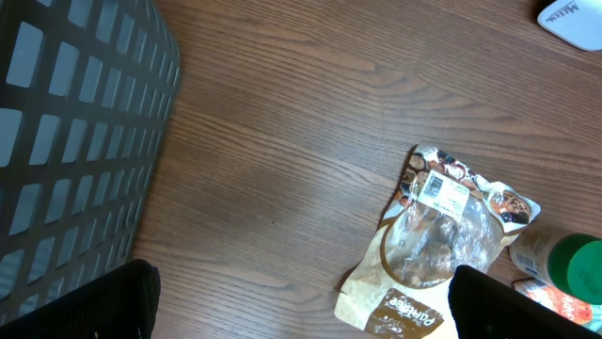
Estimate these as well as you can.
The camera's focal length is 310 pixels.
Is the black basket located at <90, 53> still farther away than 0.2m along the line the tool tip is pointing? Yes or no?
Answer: no
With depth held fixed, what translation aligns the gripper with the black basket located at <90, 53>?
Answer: left: 0.12m / up: 0.06m
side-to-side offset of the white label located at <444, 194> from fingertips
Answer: right: 0.16m
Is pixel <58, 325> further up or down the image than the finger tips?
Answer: down
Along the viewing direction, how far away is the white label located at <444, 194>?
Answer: 0.35m
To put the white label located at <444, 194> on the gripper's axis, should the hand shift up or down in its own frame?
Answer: down
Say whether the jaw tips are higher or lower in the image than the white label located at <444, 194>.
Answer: lower
